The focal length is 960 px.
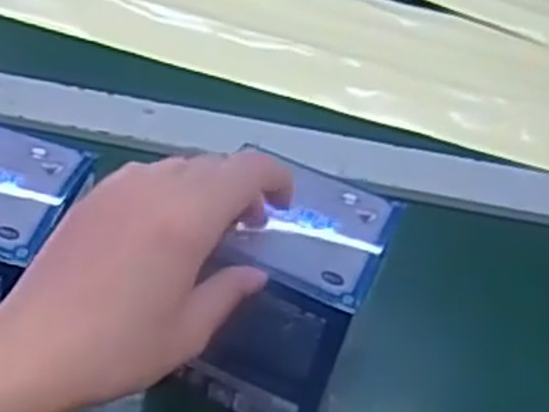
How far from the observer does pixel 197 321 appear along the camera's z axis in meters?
0.358

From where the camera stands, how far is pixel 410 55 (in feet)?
2.309

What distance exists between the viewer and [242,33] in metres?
0.679

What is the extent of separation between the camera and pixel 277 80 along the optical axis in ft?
2.141

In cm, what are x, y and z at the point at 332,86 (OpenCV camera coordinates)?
(3.7, -8.2, 65.9)

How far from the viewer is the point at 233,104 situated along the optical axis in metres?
0.643

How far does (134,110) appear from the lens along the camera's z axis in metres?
0.604

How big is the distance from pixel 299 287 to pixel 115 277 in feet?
0.306

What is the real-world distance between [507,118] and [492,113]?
11 mm

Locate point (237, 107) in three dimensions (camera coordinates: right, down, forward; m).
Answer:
(-0.026, -0.066, 0.641)

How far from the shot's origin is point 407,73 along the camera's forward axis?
2.267 ft

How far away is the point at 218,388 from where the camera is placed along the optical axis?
1.457 feet

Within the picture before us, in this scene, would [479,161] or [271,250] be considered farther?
[479,161]

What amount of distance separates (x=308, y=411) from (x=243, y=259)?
0.266 ft

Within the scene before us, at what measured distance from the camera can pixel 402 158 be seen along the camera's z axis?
0.630 m

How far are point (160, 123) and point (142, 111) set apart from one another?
0.015 metres

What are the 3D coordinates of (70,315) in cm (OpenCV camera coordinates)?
(-6.9, 3.7, 32.0)

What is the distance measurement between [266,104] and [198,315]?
306 mm

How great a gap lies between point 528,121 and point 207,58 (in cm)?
22.4
